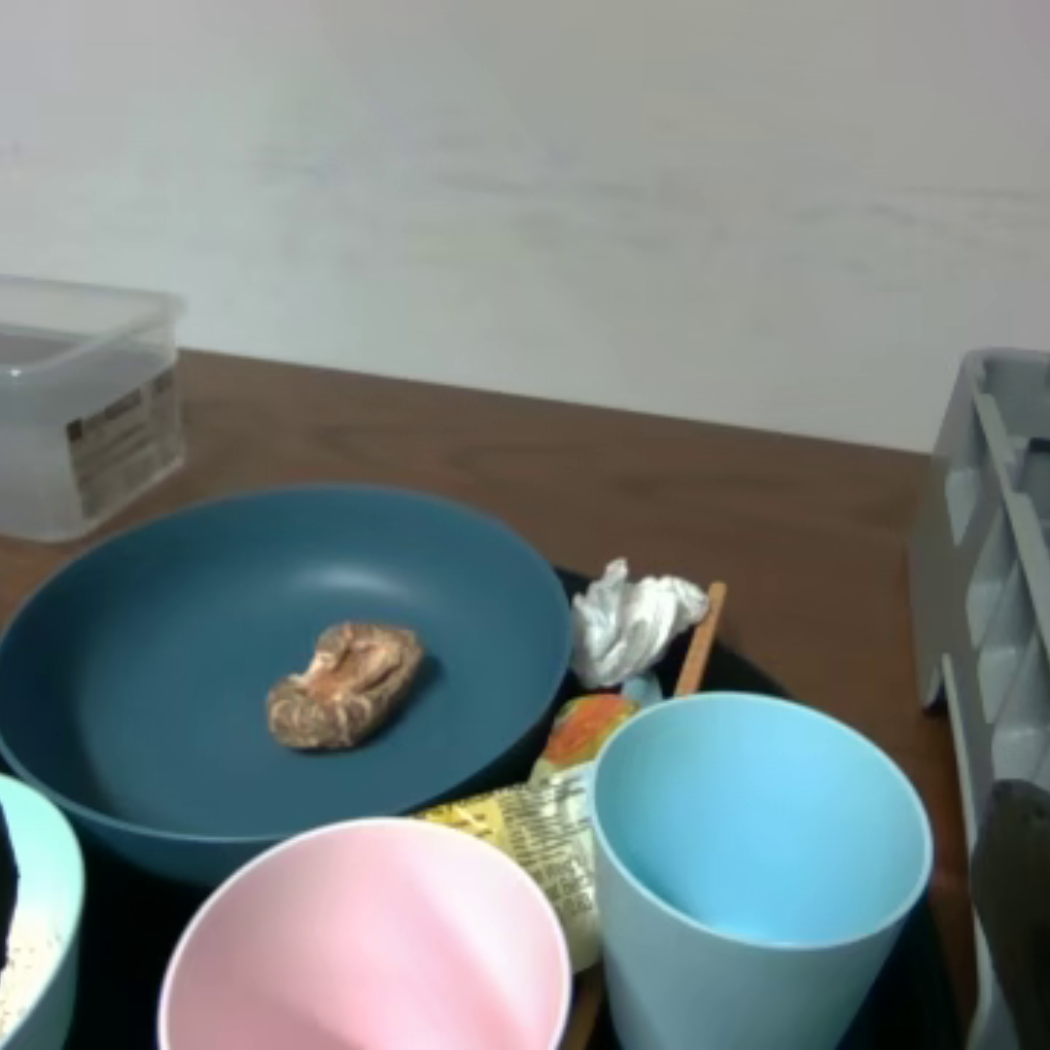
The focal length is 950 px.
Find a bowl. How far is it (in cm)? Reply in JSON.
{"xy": [147, 646], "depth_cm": 38.2}
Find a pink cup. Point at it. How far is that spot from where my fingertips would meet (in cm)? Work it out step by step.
Where the fingertips would meet: at (491, 868), depth ≈ 9.5 cm
Pink cup: at (374, 943), depth ≈ 21.4 cm
Forward = object depth − fingertip depth = 21.4 − 9.5 = 11.9 cm
Right of the fingertips ≈ -2.7 cm
Down from the fingertips ≈ 6.1 cm
Straight-line distance = √(forward² + right² + down²) = √(11.9² + (-2.7)² + 6.1²) = 13.6 cm
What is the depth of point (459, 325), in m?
0.653
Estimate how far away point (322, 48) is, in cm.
59.8
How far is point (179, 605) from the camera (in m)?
0.398
